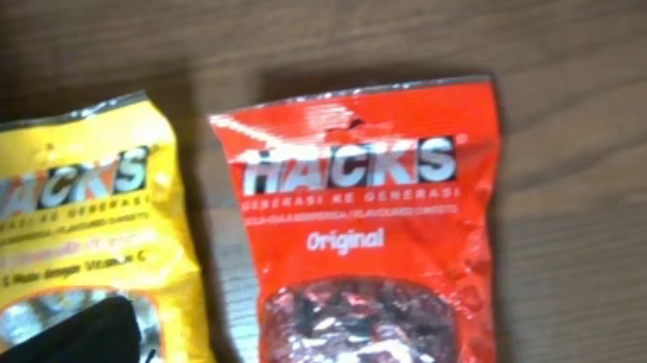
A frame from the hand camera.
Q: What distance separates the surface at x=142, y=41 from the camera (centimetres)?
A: 25.9
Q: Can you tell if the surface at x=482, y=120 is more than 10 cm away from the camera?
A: Yep.
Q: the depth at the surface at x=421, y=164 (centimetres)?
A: 21.2
